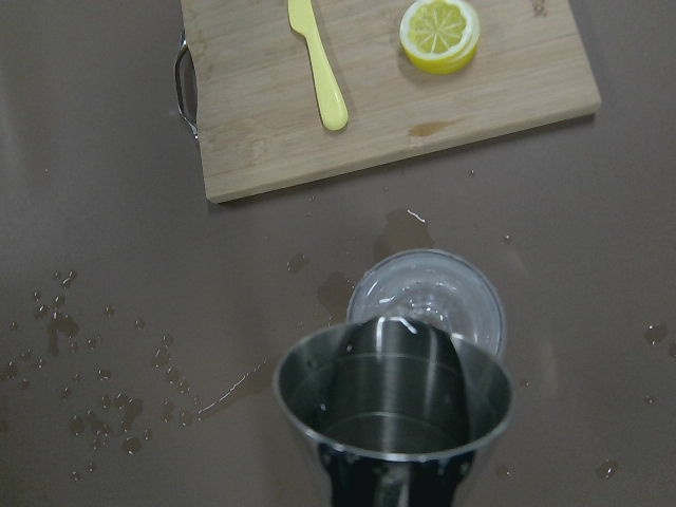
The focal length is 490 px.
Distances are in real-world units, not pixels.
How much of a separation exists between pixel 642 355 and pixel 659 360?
0.45 inches

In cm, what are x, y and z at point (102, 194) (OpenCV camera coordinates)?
(-22.4, -5.9, 46.7)

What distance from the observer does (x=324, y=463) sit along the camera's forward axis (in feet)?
0.643

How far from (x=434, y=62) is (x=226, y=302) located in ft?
0.859

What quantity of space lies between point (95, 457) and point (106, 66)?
1.223 feet

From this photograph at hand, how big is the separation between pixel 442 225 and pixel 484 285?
164mm

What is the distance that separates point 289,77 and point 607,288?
0.310 m

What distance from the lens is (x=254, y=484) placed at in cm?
39.4

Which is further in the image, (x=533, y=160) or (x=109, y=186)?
(x=109, y=186)

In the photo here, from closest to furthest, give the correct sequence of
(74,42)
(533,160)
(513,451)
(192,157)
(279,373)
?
(279,373) < (513,451) < (533,160) < (192,157) < (74,42)

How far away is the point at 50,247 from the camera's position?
1.540ft

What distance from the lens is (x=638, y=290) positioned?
1.186 feet

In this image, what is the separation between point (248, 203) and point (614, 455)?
13.59 inches

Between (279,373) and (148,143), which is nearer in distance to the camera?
(279,373)

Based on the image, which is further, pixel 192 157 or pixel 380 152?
pixel 192 157

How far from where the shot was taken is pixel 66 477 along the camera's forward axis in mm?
427

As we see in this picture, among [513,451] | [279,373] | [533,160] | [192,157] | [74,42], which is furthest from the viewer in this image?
[74,42]

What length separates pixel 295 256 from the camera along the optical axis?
16.50 inches

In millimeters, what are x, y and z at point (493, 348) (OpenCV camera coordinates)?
(76, 45, 241)

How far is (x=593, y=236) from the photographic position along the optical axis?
374 mm

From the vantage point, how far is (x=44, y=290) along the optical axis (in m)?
0.463

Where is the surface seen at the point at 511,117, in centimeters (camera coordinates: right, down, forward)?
(13.7, -10.9, 38.8)

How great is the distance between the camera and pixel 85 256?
460mm
